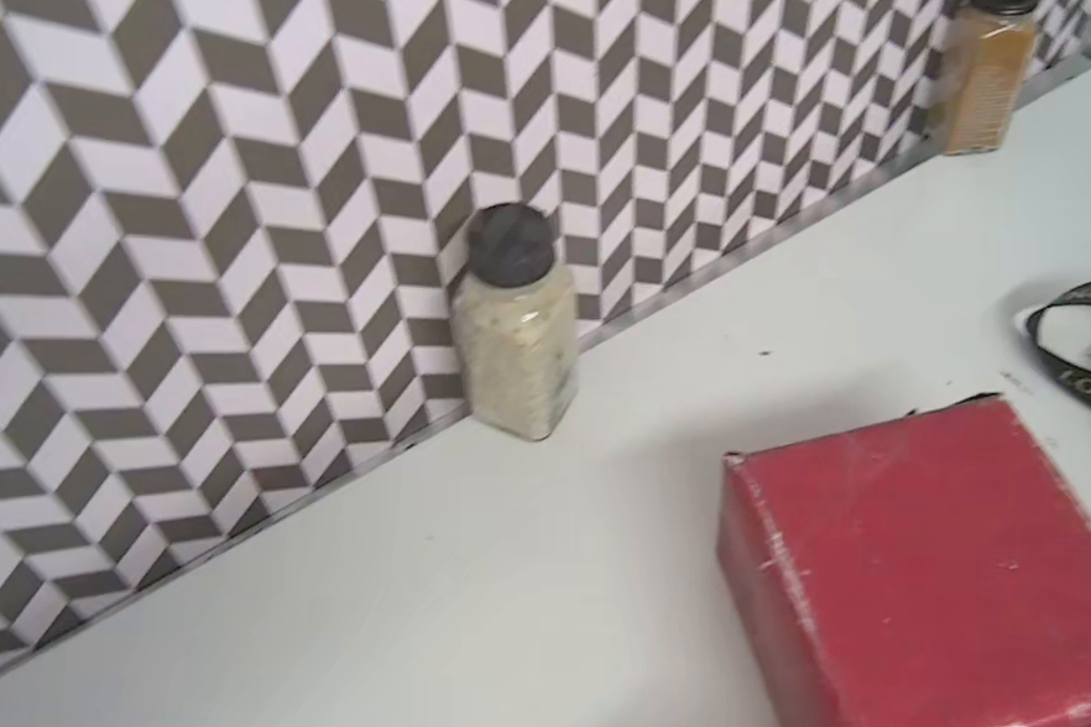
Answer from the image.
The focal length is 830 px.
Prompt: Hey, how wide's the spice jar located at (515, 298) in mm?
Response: 62

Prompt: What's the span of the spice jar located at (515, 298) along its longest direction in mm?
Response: 123

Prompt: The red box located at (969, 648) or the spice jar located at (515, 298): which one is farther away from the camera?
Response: spice jar

